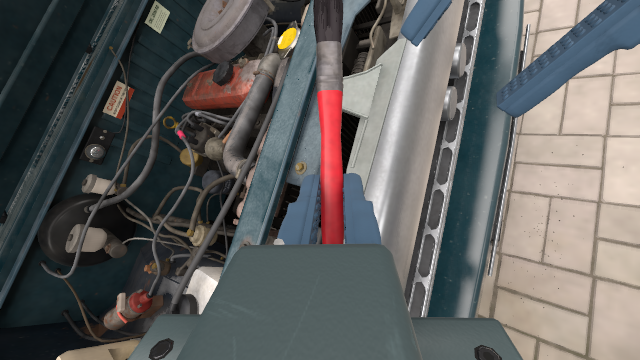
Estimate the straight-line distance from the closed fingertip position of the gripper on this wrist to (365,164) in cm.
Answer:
11.2

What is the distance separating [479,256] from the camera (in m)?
0.46

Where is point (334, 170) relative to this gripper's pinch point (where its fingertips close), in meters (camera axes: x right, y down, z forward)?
(0.001, -0.009, -0.013)

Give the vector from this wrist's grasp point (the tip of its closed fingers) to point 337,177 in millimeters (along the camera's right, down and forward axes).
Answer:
(2, -5, -13)

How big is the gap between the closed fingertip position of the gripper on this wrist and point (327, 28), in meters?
0.11

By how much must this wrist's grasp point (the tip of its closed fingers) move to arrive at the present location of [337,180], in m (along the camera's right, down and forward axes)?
(0.002, -0.003, -0.014)

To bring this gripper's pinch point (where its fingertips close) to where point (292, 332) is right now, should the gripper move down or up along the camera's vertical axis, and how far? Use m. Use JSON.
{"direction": "down", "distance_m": 0.017}

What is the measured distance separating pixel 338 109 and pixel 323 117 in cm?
1.1

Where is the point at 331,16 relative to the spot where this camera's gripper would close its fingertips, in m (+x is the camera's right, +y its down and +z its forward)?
(0.000, -0.120, 0.012)

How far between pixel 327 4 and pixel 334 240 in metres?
0.17

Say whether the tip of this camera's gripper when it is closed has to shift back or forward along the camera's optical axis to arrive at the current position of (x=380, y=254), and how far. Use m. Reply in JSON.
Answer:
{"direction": "back", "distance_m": 0.122}

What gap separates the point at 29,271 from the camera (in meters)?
0.72

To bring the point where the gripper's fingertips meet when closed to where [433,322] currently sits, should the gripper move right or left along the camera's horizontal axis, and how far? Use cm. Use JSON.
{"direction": "right", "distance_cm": 1.7}

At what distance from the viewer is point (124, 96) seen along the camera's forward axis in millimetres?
829

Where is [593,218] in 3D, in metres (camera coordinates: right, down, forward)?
(0.846, 0.119, 0.784)

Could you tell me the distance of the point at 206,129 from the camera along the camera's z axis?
0.70 m

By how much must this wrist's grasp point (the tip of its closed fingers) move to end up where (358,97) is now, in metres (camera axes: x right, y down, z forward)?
(0.037, -0.100, 0.127)

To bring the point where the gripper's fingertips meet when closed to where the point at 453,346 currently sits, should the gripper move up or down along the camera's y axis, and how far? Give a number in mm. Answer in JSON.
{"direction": "down", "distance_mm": 30}

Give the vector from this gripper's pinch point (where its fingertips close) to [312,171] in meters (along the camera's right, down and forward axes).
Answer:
(-0.017, -0.013, 0.128)
